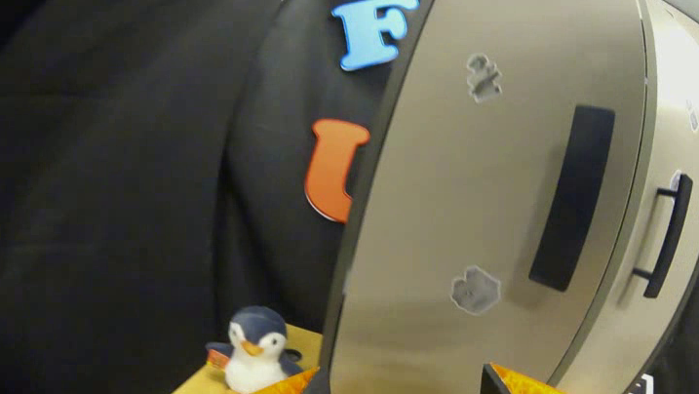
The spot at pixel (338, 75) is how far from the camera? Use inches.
39.6 inches.
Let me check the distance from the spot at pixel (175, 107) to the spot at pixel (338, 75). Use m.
0.547 meters.
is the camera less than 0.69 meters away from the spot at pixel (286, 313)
No.
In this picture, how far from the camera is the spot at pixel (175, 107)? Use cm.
71.8 centimeters.
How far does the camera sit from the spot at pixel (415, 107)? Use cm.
33.9 centimeters.
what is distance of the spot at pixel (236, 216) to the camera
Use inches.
38.9 inches.
